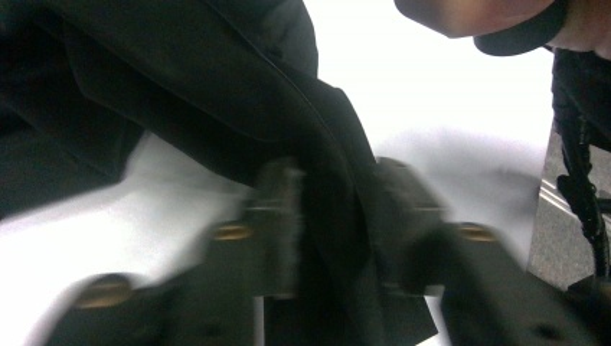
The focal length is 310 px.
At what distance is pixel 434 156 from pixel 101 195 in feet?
0.640

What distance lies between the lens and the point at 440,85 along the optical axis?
0.836 feet

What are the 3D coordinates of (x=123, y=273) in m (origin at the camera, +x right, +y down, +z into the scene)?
(-0.078, 0.042, 0.133)

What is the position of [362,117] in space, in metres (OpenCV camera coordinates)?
(0.039, -0.039, 0.216)

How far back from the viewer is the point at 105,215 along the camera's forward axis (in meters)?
0.144

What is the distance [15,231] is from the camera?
13.3 centimetres

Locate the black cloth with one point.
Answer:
[216, 94]

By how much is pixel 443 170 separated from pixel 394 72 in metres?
0.093

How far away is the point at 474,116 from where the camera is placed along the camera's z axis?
9.59 inches

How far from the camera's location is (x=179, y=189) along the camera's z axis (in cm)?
15.9

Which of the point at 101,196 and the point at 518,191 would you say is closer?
the point at 101,196

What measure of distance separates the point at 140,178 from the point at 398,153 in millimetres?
152

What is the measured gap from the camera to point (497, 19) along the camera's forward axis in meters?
0.073

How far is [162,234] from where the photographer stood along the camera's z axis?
0.145 m

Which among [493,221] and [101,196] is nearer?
[101,196]

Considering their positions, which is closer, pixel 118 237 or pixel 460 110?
pixel 118 237

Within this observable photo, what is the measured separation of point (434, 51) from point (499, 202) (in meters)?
0.152

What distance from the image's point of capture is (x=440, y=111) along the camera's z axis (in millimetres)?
237
